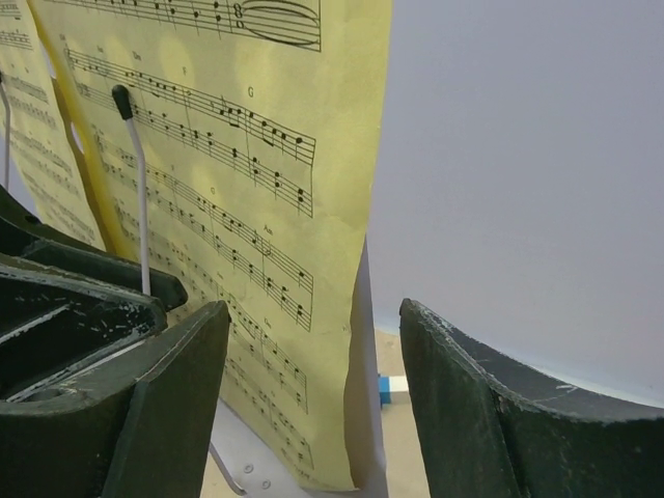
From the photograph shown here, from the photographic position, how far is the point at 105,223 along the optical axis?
0.269 meters

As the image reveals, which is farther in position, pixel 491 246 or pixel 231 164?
pixel 491 246

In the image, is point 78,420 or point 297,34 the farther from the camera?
point 297,34

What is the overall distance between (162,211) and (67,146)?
0.299 ft

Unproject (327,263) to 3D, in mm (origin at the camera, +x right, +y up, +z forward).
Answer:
(-2, -4, 129)

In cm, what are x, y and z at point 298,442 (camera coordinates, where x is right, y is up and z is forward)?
(-1.5, -8.6, 19.7)

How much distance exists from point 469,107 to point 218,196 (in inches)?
21.43

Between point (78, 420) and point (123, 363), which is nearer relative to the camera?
point (78, 420)

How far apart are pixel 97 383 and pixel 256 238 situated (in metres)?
0.081

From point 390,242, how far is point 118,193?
0.624 m

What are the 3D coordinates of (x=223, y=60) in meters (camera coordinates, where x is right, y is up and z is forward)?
(-0.031, 0.054, 0.129)

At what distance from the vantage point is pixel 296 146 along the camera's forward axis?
119 mm

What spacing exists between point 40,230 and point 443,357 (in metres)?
0.183

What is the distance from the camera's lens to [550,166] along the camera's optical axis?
61.0 cm

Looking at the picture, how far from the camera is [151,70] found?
15.9 centimetres

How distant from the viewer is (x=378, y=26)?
93 mm

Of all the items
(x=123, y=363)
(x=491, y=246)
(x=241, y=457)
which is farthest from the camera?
(x=491, y=246)

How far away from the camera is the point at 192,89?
5.77 inches

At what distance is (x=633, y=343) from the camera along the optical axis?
2.243 feet

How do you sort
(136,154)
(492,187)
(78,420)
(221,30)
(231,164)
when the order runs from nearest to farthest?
(78,420), (221,30), (231,164), (136,154), (492,187)

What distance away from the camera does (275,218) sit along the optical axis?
14.0 cm

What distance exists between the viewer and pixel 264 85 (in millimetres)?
120

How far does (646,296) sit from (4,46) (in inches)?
29.77
